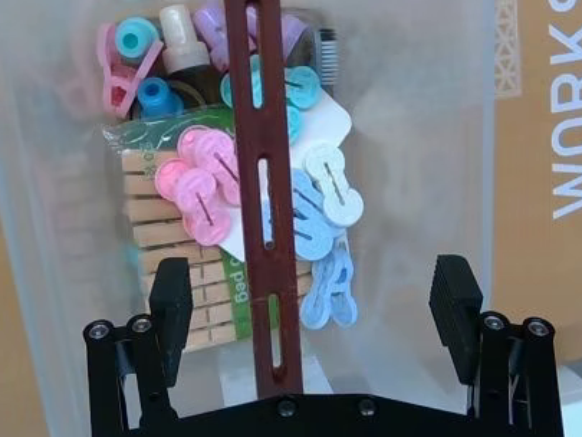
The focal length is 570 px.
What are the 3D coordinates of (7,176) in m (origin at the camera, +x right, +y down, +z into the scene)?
(-0.103, -0.016, 0.202)

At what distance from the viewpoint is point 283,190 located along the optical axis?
0.649 feet

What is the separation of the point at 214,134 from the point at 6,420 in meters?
0.262

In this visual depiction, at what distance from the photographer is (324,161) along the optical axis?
1.128 ft

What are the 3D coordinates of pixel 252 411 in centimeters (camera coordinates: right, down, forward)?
(-0.8, 4.2, 12.2)

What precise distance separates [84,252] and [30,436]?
0.493 feet

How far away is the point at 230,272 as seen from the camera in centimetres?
34.6

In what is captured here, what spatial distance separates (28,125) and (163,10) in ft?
0.462

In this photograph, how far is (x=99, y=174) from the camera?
1.125 feet

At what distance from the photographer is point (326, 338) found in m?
0.377

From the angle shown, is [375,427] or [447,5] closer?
[375,427]

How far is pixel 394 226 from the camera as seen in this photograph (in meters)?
0.392

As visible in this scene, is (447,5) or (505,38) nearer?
(447,5)

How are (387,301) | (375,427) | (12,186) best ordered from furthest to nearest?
(387,301) > (12,186) > (375,427)

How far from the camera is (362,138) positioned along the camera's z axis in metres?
0.372

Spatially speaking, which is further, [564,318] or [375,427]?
[564,318]

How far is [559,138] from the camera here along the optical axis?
1.303 ft

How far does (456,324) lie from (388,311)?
0.750 ft

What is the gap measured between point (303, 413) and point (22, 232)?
140mm

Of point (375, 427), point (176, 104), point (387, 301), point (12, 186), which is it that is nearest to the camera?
point (375, 427)

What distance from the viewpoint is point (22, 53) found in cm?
21.1

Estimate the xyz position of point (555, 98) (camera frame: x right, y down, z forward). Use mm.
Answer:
(181, -82, 389)

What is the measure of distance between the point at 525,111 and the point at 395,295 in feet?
0.502
